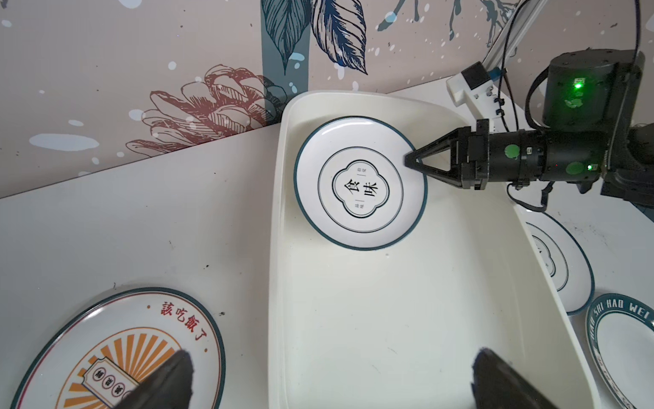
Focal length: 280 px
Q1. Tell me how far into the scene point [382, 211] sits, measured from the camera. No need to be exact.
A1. About 402 millimetres

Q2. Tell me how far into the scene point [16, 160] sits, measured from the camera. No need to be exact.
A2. About 364 millimetres

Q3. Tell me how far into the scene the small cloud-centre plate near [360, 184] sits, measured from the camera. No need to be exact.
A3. About 419 millimetres

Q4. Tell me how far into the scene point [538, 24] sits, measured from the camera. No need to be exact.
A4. About 671 millimetres

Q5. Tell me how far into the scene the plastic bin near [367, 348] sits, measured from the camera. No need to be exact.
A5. About 345 millimetres

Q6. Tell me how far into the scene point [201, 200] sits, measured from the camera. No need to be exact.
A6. About 420 millimetres

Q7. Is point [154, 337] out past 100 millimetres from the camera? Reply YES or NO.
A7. YES

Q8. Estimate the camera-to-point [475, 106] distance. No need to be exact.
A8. About 349 millimetres

